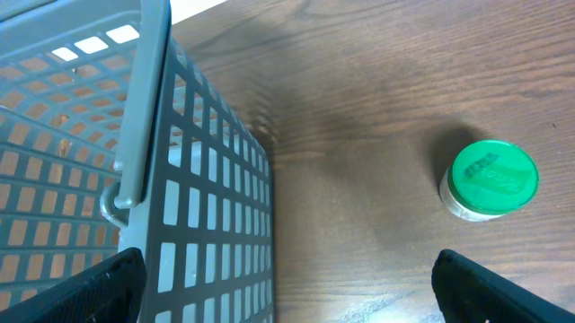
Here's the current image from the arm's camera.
[request] am I lined up on the basket at 148,180 to within 30 millimeters
(Y/N)
[reply] N
[request] In this picture, the small container at 490,182 is left of the gripper or right?
[reply] right
[request] Along the approach axis only, how far from the fingertips to the small container at 490,182?
[reply] approximately 146 millimeters
